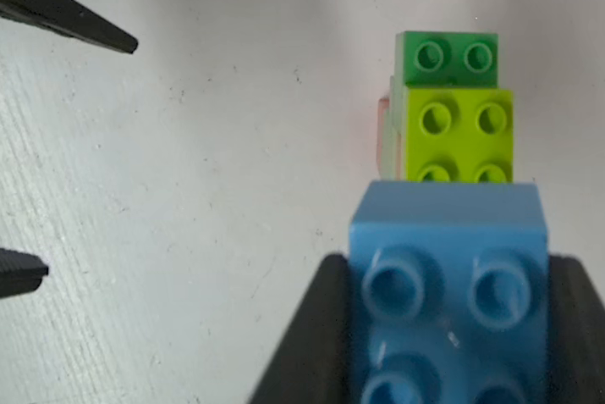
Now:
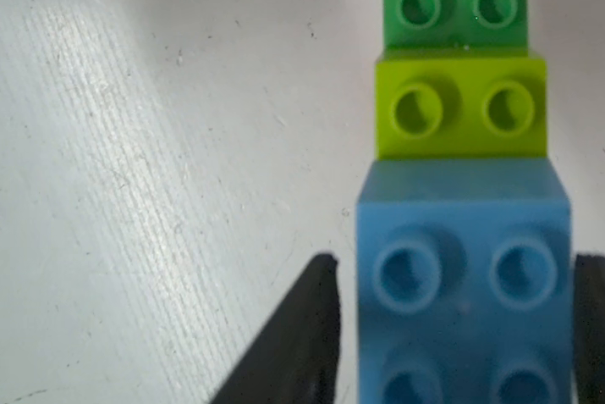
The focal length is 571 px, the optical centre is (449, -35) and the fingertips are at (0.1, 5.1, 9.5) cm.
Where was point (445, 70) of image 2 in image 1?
[452, 95]
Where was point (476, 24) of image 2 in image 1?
[466, 70]
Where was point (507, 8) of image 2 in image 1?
[485, 59]
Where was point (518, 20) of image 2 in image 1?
[492, 68]
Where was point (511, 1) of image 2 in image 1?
[488, 54]
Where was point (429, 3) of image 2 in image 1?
[435, 55]
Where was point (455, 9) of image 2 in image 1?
[451, 59]
